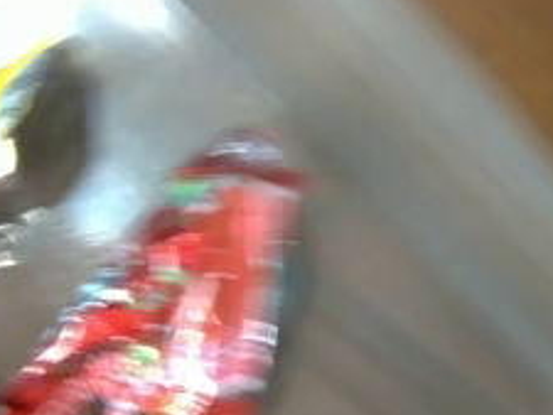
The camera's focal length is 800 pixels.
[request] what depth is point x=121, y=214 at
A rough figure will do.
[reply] Estimated at 24 cm.
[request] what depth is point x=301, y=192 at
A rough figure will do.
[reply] Estimated at 24 cm.
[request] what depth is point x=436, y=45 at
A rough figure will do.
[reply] Estimated at 25 cm.
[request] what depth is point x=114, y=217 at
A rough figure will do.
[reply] Estimated at 24 cm.
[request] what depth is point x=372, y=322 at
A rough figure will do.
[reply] Estimated at 24 cm.
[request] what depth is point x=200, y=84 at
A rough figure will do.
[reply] Estimated at 24 cm.
